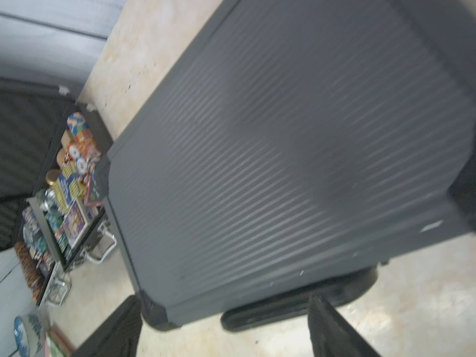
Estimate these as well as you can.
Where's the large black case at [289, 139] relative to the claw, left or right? right
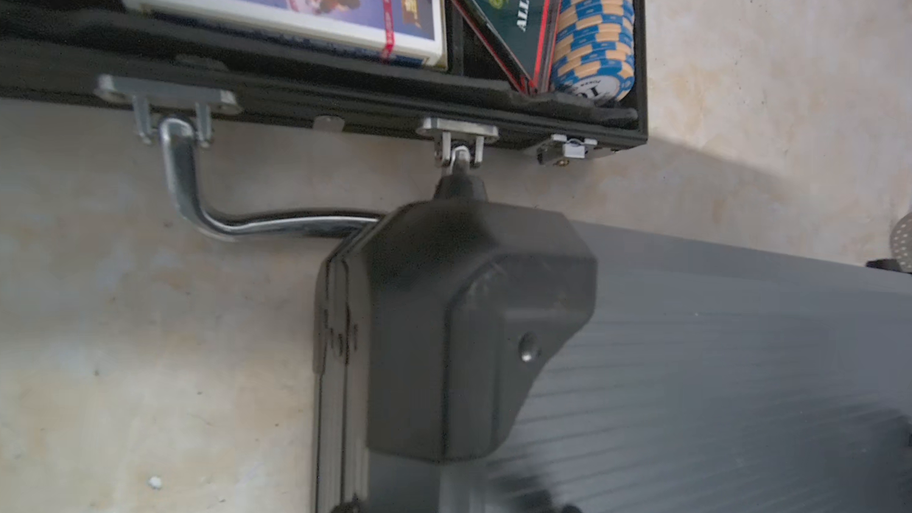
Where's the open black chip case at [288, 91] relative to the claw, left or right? left
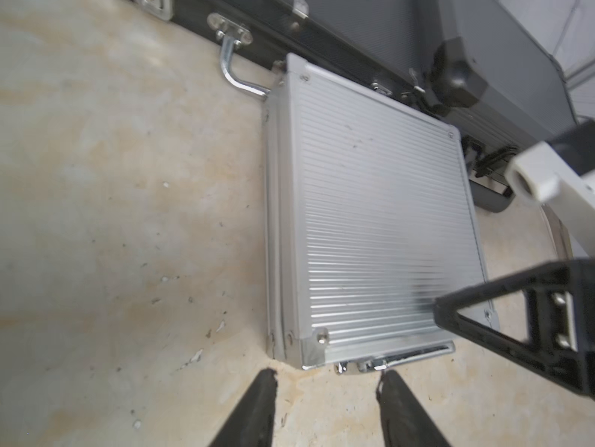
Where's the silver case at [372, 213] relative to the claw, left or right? right
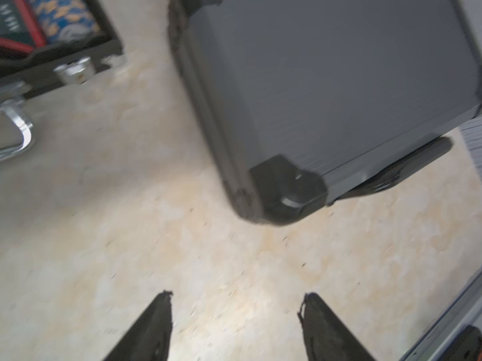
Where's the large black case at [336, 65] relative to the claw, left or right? right
